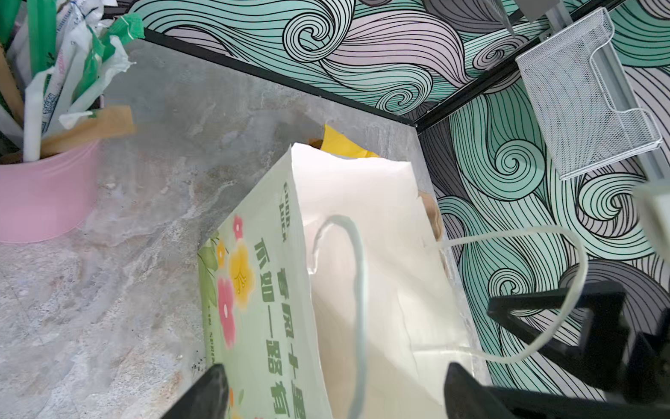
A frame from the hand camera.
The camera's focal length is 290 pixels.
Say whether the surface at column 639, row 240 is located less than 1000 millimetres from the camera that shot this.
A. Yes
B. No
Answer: A
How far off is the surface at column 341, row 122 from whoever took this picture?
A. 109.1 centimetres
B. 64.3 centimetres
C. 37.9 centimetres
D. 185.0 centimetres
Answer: B
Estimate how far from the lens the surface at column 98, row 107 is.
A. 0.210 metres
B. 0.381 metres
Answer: A
